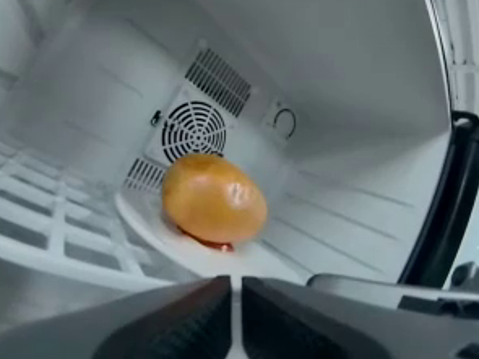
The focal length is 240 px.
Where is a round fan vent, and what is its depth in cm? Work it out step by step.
Pixel: (195, 127)
Opposite edges: (160, 134), (225, 125)
Size in the image = sqrt((225 - 160)^2 + (134 - 125)^2) = 66 px
True size ≈ 8.0 cm
Depth = focal length * true size / size in the image = 240 * 8.0 / 66 = 29.1 cm
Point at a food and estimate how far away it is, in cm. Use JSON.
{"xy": [213, 202], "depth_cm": 16.5}
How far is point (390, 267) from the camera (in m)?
0.233
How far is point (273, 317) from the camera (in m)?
0.082
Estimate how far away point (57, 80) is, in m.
0.188
